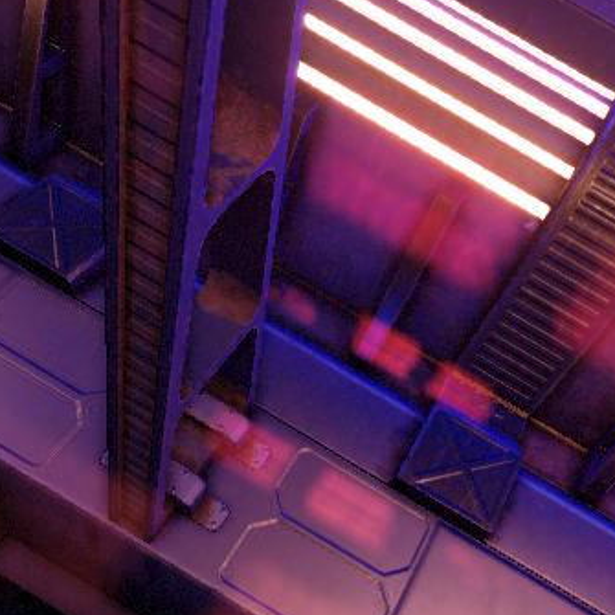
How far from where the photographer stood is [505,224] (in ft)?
7.65

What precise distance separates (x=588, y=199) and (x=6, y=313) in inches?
86.0

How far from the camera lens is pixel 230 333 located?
166 centimetres

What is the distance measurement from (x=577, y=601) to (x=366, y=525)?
87cm

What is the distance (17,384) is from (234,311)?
1.02 meters

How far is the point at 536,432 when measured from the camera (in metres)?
2.58

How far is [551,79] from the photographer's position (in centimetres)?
232

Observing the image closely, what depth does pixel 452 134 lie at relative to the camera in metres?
2.31

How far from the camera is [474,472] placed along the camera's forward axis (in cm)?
213

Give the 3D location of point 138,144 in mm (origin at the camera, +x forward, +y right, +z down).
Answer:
(1060, -266, -250)

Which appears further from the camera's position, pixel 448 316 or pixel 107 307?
pixel 448 316

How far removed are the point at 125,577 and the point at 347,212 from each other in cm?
171

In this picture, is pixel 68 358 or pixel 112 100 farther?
pixel 68 358

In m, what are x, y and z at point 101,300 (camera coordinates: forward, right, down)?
(2.47, -0.80, 0.00)

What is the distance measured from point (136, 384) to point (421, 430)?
46.5 inches

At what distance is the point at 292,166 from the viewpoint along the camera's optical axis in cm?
262

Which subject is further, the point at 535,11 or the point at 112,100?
the point at 535,11

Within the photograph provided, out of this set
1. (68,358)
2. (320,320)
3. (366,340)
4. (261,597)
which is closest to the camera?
(261,597)

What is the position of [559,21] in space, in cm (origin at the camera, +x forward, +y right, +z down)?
(466, 190, -207)

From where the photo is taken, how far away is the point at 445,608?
1913mm

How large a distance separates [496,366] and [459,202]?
0.72m

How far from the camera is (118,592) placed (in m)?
2.22

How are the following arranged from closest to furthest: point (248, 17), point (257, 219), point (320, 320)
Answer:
point (248, 17) < point (257, 219) < point (320, 320)
